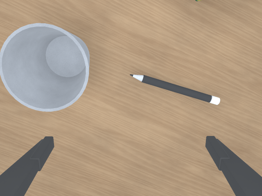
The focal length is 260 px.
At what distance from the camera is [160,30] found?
1.122 feet

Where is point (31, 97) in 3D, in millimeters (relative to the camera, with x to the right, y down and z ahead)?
(-105, -1, 275)

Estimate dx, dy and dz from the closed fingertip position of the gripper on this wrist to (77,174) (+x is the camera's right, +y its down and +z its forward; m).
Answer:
(-0.081, 0.090, 0.233)

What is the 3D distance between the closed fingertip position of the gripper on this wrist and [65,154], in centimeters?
25.0

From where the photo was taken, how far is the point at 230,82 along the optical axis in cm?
36.3

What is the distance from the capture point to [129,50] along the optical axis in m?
0.348

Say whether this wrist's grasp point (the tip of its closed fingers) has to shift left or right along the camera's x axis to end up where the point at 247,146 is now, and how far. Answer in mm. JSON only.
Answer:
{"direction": "right", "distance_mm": 176}

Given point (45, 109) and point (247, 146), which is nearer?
point (45, 109)

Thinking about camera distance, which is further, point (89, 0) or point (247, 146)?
point (247, 146)

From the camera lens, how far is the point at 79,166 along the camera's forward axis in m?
0.396

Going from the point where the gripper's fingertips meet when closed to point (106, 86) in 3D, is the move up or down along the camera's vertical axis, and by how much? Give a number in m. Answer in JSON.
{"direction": "up", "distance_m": 0.045}

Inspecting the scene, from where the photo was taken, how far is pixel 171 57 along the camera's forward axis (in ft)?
1.155

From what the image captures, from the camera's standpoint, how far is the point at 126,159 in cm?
39.4

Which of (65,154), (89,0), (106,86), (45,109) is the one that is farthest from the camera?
(65,154)

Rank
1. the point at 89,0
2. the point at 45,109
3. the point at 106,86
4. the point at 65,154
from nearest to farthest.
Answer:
the point at 45,109
the point at 89,0
the point at 106,86
the point at 65,154

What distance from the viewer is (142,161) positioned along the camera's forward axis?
0.395 m

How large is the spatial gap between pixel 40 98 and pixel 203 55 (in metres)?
0.216

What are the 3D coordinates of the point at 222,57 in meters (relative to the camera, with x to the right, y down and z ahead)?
(0.125, -0.055, 0.353)

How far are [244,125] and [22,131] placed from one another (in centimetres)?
32.5

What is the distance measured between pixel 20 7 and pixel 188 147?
302 millimetres

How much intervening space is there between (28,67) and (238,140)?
309mm

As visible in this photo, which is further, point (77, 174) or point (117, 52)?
point (77, 174)

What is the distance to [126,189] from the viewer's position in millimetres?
408

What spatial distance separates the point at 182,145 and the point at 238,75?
0.425ft

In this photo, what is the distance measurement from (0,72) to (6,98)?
0.410 feet

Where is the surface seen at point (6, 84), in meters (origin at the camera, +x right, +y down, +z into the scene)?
(-0.122, -0.014, 0.256)

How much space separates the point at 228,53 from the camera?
13.84 inches
